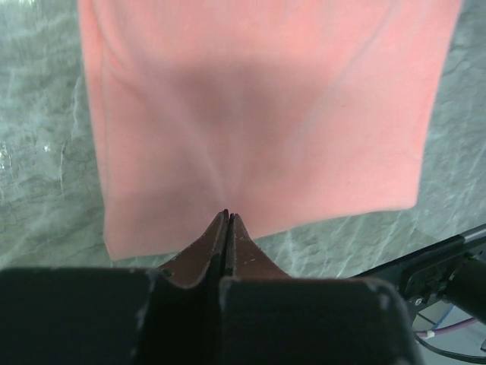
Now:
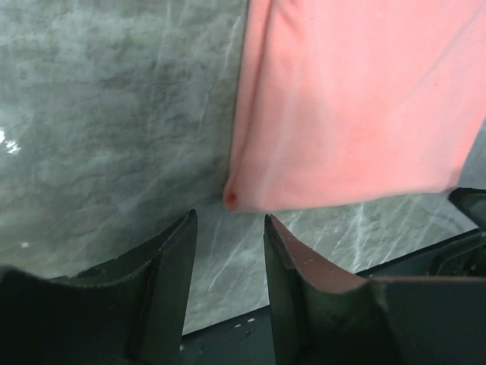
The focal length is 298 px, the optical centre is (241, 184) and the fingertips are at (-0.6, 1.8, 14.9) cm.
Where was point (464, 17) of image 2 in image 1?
[362, 36]
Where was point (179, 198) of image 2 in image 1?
[56, 251]
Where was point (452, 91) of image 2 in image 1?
[370, 109]
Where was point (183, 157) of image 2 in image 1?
[50, 214]
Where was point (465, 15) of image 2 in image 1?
[363, 34]
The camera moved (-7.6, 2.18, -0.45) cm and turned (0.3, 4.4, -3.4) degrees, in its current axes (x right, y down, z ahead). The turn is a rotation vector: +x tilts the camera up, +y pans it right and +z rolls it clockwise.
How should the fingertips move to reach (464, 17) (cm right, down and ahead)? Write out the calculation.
Match in image 1: (362, 36)
Lens distortion: small
Corrected for the turn = (362, 36) rotated by (-0.3, -4.4, 3.4) degrees = (344, 49)
Parallax in x = 344 - 464 = -120 px
Pixels from centre = 344 - 241 = 103 px
Depth = (focal length · move right - pixels from centre · move ahead) / parallax = (298 · (-7.6) - 103 · (-0.45)) / (-120) = (-2264.8 - (-46.35)) / (-120) = -2218.45 / (-120) = 18.5 cm
Right of the camera ≈ 14.0 cm
Down from the camera ≈ -10.5 cm
Offset = (right, down, depth) - fingertips = (14.0, -10.5, 18.5) - (-0.6, 1.8, 14.9) = (14.6, -12.3, 3.6) cm
Is that point where the fingertips would close? no
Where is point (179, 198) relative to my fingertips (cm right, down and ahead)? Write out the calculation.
Match in image 1: (56, 251)
Lens distortion: small
Corrected for the turn = (56, 251) rotated by (-0.3, -4.4, 3.4) degrees = (18, 244)
Parallax in x = 18 - 179 = -161 px
Pixels from centre = 18 - 241 = -223 px
Depth = (focal length · move right - pixels from centre · move ahead) / parallax = (298 · (-7.6) - (-223) · (-0.45)) / (-161) = (-2264.8 - 100.35) / (-161) = -2365.15 / (-161) = 14.7 cm
Right of the camera = (x - centre x) · depth / focal length = (179 - 241) · 14.7 / 298 = -3.1 cm
Down from the camera = (y - centre y) · depth / focal length = (198 - 184) · 14.7 / 298 = 0.7 cm
Offset = (right, down, depth) - fingertips = (-3.1, 0.7, 14.7) - (-0.6, 1.8, 14.9) = (-2.5, -1.1, -0.2) cm
Is that point where the fingertips would close? maybe
